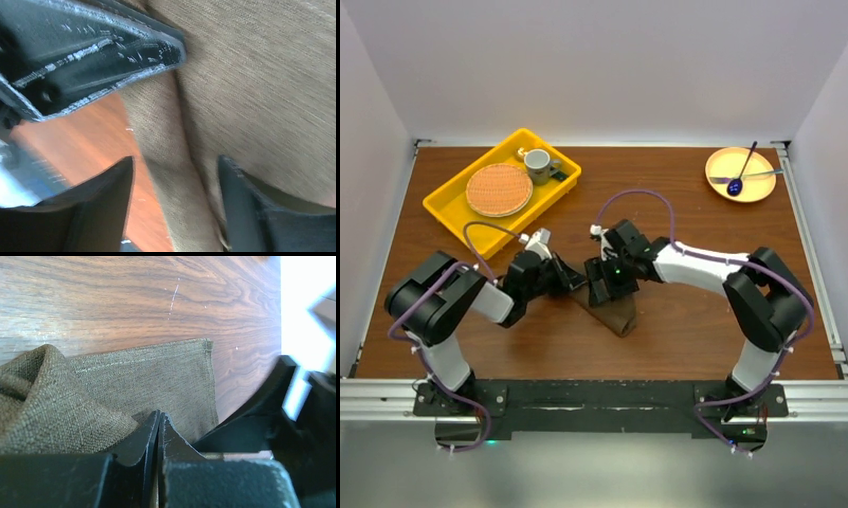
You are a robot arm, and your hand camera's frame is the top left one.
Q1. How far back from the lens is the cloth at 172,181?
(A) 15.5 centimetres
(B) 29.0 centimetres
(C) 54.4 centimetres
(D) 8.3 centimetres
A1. (A)

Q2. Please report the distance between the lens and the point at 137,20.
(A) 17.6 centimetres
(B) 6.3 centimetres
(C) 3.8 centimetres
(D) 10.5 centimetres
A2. (D)

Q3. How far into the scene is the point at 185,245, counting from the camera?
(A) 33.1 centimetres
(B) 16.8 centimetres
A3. (B)

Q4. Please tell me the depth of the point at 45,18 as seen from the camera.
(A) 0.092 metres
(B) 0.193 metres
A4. (A)

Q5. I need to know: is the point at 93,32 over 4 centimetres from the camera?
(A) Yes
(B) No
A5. (A)

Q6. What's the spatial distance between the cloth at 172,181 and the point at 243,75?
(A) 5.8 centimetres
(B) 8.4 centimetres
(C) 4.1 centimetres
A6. (B)

